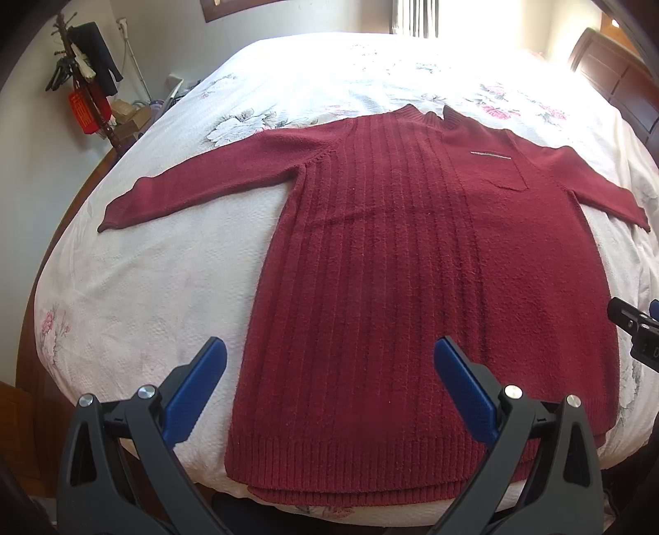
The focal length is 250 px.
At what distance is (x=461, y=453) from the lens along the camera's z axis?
15.2 centimetres

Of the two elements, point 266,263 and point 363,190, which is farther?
point 363,190

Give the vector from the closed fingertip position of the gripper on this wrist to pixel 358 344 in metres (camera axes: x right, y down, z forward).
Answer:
(0.024, 0.030, 0.081)

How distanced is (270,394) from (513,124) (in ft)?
2.260

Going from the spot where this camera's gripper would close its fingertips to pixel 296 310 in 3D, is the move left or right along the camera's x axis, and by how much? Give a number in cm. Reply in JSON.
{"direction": "left", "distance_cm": 3.2}

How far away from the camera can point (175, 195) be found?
1.114 feet

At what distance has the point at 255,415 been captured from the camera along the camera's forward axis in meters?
0.180

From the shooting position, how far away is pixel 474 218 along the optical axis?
264 millimetres

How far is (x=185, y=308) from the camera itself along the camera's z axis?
9.83 inches

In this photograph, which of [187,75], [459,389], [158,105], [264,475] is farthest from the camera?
[158,105]

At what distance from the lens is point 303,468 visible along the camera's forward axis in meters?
0.159

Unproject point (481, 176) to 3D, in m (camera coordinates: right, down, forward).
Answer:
(0.221, -0.138, 0.306)

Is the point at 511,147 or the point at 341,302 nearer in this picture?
the point at 341,302

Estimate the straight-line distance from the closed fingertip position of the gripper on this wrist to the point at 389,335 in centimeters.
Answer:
9.9

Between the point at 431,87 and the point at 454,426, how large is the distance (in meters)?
0.755

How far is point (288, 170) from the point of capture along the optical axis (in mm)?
326

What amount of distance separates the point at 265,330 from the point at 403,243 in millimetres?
161

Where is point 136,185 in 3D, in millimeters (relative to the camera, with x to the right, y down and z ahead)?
(-369, -160, 355)

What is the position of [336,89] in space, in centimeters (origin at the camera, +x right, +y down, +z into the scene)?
(1.4, -47.1, 53.9)

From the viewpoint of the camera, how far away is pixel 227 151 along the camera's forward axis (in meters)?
0.382

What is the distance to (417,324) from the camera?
0.703ft

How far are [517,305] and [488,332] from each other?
0.051 metres

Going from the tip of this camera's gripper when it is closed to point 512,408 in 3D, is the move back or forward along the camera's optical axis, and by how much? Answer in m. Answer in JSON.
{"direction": "back", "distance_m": 0.075}

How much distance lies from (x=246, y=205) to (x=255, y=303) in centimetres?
15.1

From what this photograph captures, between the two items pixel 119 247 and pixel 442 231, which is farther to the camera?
pixel 119 247

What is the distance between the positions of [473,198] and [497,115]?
1.246 ft

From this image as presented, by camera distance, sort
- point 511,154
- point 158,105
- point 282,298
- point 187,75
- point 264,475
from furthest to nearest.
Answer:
1. point 158,105
2. point 187,75
3. point 511,154
4. point 282,298
5. point 264,475
